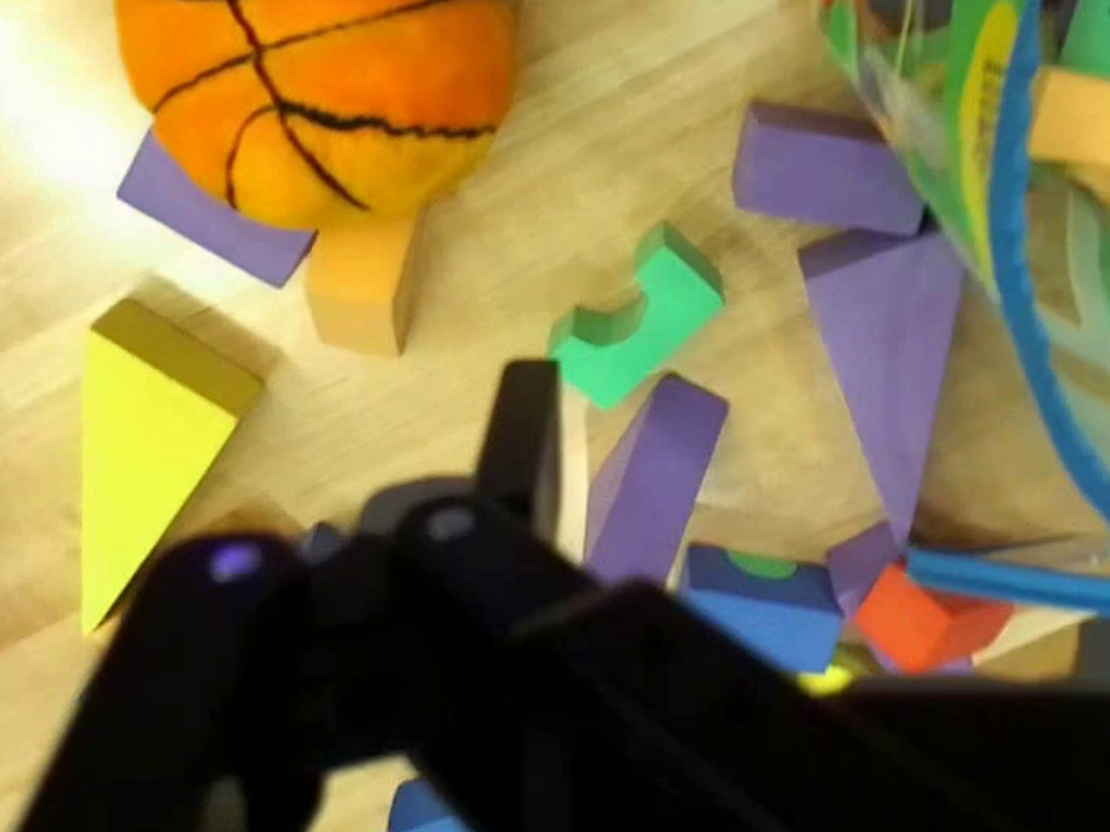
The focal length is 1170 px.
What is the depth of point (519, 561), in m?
0.108
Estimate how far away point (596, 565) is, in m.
0.503
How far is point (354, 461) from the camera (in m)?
0.556
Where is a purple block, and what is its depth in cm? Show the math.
Location: (282, 246)
Opposite edges: (132, 164), (297, 266)
Span in the image = sqrt((297 - 132)**2 + (266 - 164)**2) = 194 px
Real span ~ 7.4 cm
Depth = focal length * real span / span in the image = 1170 * 7.4 / 194 = 44.6 cm
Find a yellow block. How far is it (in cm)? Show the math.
Location: (360, 286)
Opposite edges: (306, 275), (413, 285)
Span in the image = sqrt((413 - 306)**2 + (285 - 275)**2) = 107 px
Real span ~ 4.3 cm
Depth = focal length * real span / span in the image = 1170 * 4.3 / 107 = 47.0 cm
